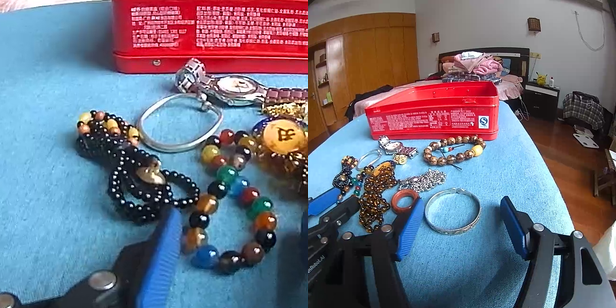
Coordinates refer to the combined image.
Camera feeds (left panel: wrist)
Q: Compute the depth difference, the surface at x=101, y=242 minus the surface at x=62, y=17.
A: Approximately -27.3 centimeters
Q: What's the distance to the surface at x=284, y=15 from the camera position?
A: Approximately 20.2 centimeters
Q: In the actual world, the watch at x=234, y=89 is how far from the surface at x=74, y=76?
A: Approximately 11.8 centimeters
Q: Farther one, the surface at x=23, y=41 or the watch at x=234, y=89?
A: The surface at x=23, y=41
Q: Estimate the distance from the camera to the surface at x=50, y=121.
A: Approximately 19.7 centimeters
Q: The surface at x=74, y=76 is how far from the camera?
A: Approximately 24.6 centimeters
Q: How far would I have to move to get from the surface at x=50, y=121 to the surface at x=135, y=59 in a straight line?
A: Approximately 7.5 centimeters
